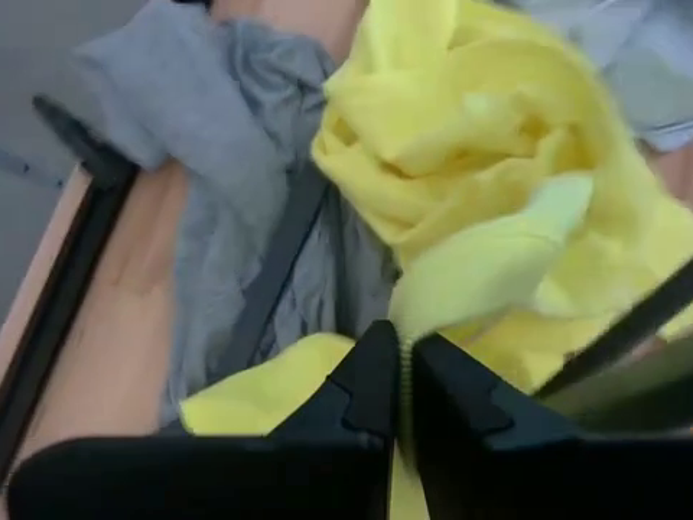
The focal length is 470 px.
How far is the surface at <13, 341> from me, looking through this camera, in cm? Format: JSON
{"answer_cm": 31.0}

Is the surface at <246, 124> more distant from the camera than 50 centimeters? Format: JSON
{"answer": false}

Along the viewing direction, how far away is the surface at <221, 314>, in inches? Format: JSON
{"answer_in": 12.4}

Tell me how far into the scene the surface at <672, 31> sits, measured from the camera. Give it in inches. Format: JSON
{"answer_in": 12.6}

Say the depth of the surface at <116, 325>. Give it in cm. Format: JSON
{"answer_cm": 32.6}

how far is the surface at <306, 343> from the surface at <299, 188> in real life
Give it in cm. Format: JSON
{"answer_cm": 10.5}

